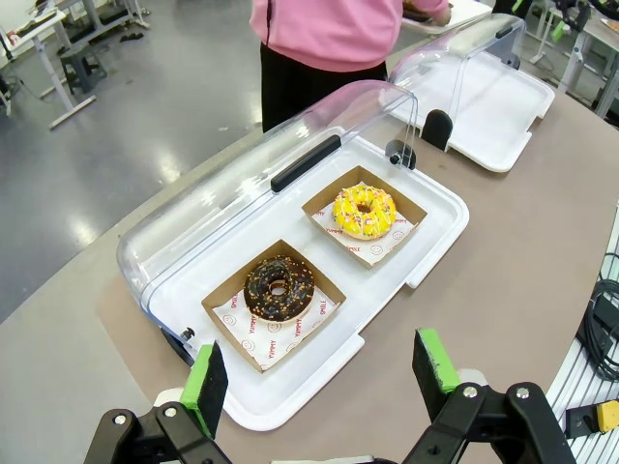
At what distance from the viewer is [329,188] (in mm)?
539

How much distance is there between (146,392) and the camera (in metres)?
0.41

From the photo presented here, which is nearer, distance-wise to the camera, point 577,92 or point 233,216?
point 233,216

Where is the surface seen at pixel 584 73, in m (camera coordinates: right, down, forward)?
(2.703, -1.605, 2.391)

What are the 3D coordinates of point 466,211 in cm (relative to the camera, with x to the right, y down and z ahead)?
(24.6, -4.1, 51.0)

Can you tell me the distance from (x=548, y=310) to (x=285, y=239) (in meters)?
0.42

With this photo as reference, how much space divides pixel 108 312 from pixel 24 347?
4.842 ft

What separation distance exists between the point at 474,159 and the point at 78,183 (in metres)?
2.22

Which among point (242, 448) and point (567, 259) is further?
point (567, 259)

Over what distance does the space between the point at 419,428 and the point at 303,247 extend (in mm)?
296

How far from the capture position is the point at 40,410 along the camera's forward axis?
1.14 metres

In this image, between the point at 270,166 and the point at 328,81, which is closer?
the point at 270,166

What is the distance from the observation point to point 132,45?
2.99m

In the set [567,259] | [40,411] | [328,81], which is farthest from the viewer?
[40,411]

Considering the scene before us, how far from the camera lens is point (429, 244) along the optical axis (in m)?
0.50

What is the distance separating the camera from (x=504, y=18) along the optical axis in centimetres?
61.3

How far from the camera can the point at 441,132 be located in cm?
60.0

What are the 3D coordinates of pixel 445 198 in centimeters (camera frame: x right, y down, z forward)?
(21.8, -6.2, 53.1)

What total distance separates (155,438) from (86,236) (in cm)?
196.9

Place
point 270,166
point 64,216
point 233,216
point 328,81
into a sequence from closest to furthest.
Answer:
point 233,216 < point 270,166 < point 328,81 < point 64,216

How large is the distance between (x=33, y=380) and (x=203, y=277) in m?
1.52

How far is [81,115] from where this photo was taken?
231.7 centimetres

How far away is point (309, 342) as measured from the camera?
0.43 meters
